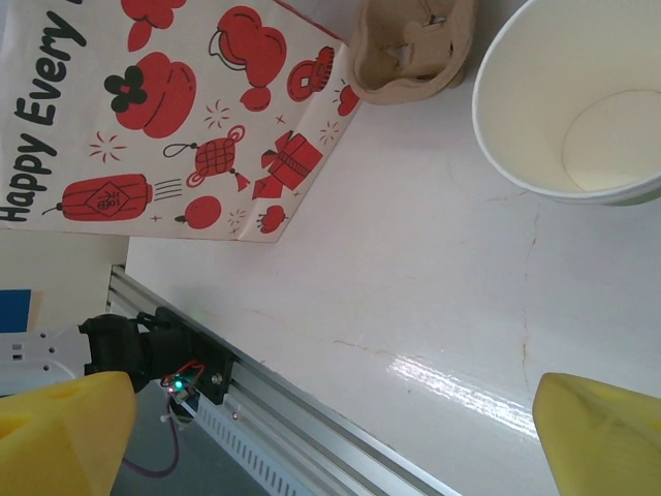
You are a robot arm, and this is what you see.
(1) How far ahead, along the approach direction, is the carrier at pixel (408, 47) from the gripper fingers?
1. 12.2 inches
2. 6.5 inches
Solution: 1
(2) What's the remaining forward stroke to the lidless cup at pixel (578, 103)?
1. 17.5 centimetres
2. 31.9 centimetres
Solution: 1
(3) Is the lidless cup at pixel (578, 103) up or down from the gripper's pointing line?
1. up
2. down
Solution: 1
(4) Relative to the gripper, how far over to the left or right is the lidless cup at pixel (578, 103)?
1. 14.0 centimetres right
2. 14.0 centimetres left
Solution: 1
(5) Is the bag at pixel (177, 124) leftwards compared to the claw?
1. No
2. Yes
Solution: 2
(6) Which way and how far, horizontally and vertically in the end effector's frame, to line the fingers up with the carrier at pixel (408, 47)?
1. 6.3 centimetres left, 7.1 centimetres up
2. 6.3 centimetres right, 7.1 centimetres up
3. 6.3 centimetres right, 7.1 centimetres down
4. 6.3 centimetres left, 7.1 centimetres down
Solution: 2
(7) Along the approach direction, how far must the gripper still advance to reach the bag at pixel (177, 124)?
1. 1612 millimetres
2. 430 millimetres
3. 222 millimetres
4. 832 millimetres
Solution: 3
